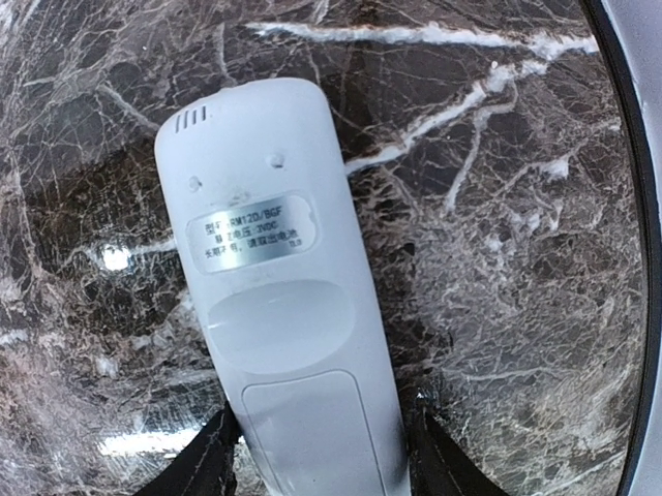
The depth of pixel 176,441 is 0.103 m.
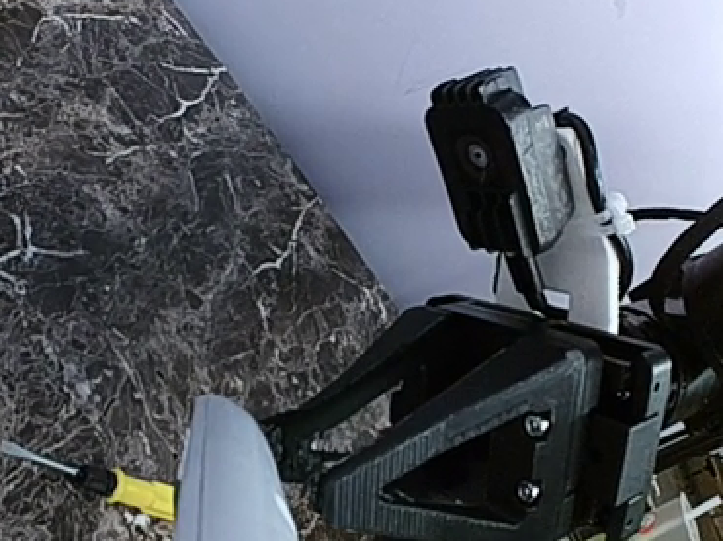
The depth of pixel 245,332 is 0.504 m.
